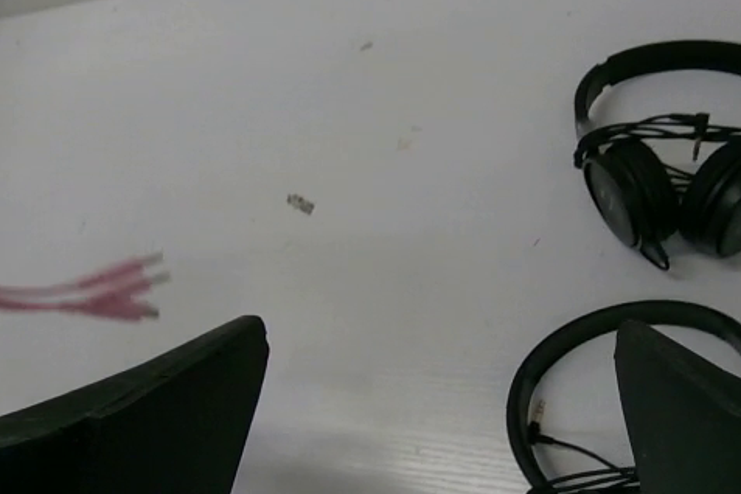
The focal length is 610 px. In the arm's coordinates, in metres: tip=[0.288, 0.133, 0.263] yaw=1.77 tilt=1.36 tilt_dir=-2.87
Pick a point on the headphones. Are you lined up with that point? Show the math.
Headphones: at (721, 205)
Where the gripper would land if lowered vertically: (587, 468)
Gap right in the image ≈ 0.094 m
Gap up in the image ≈ 0.129 m
Image right, in the arm's axes = (cos(yaw), sin(yaw)) = (cos(1.77), sin(1.77)) = (-0.198, 0.980)
Image up, in the arm's axes = (-sin(yaw), cos(yaw)) = (-0.980, -0.198)
Move = gap right * image right + gap up * image up = 0.094 * (-0.198, 0.980) + 0.129 * (-0.980, -0.198) = (-0.145, 0.067) m
New position = tip + move = (0.288, 0.133) + (-0.145, 0.067) = (0.143, 0.200) m
Distance to move = sqrt((-0.145)^2 + 0.067^2) = 0.160 m
Lined up (within 0.02 m)? 0.160 >= 0.02, so no
